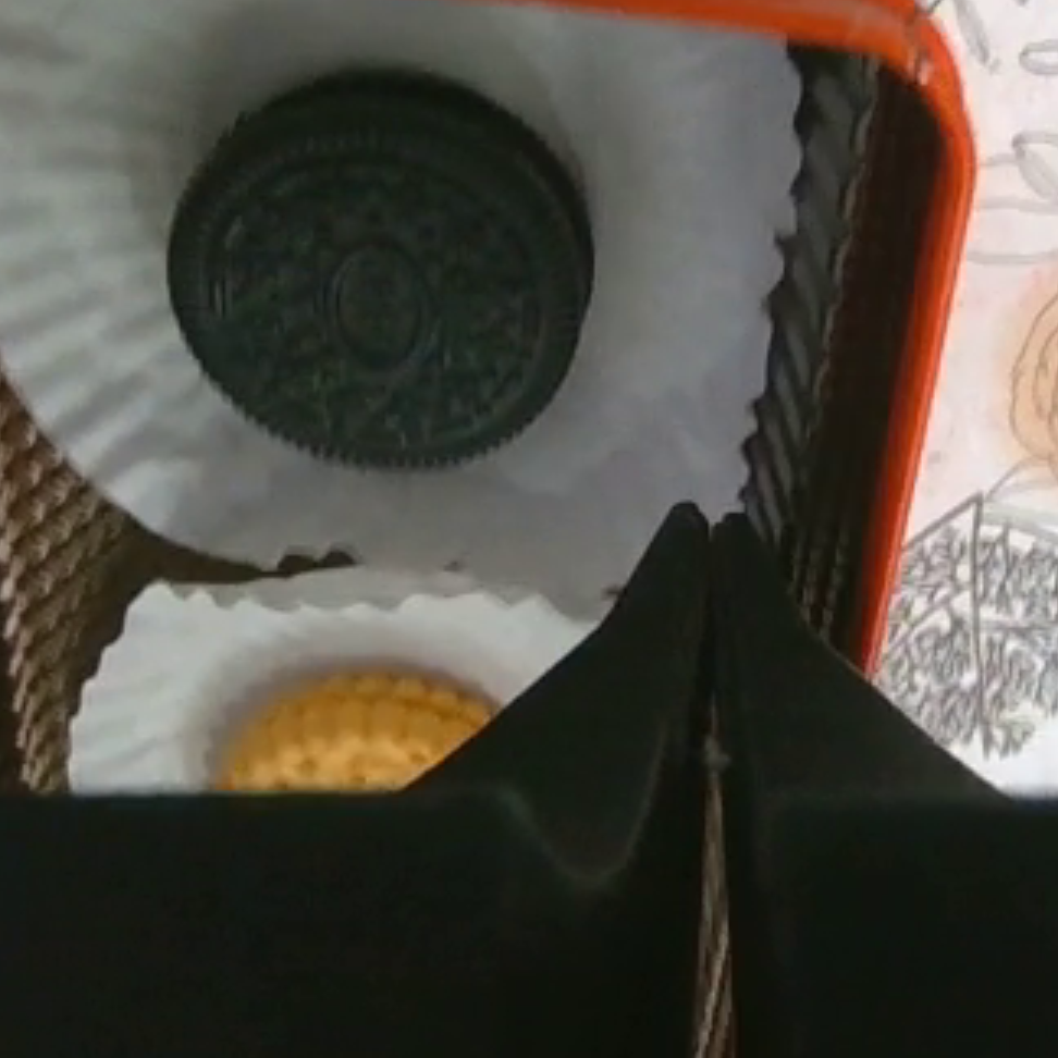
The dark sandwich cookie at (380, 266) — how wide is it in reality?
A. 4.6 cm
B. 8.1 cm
A.
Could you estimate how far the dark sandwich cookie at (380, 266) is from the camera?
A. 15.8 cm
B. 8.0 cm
A.
